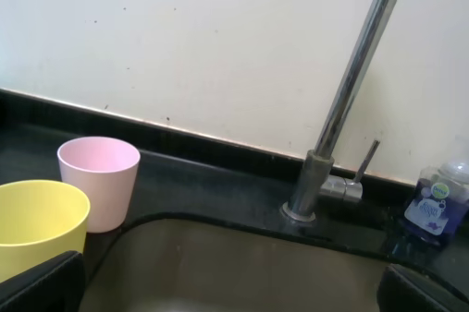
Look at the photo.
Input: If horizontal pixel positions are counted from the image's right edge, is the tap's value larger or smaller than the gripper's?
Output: Smaller
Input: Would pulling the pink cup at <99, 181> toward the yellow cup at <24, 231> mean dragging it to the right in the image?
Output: No
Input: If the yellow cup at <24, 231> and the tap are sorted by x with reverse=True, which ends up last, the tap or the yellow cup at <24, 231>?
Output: The yellow cup
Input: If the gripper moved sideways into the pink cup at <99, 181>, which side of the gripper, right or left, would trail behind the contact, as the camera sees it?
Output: Right
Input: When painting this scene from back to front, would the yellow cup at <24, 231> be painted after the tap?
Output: Yes
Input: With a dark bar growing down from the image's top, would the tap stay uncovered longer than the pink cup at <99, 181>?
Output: No
